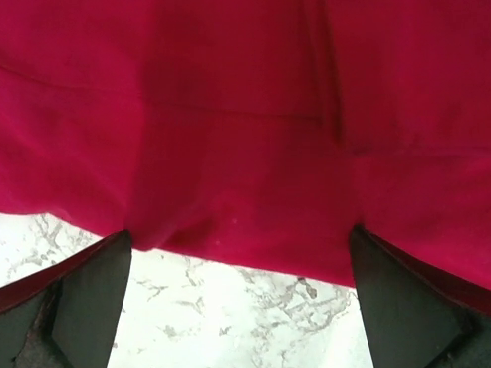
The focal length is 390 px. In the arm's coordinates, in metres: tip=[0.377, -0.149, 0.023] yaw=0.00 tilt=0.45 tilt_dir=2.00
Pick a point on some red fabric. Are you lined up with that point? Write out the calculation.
Red fabric: at (232, 105)
Spot straight below the gripper: (241, 234)
Error right in the picture ≈ -0.004 m
Error up in the picture ≈ 0.049 m
Picture right, in the arm's axes = (cos(yaw), sin(yaw)) = (cos(0.00), sin(0.00)) = (1.000, 0.000)
Picture up, in the arm's axes = (-sin(yaw), cos(yaw)) = (0.000, 1.000)
Move = error right * picture right + error up * picture up = -0.004 * (1.000, 0.000) + 0.049 * (0.000, 1.000) = (-0.004, 0.049) m
Target = tip + move = (0.377, -0.149) + (-0.004, 0.049) = (0.373, -0.100) m
Distance to move = sqrt((-0.004)^2 + 0.049^2) = 0.049 m
Lined up (within 0.02 m)? 0.049 >= 0.02, so no
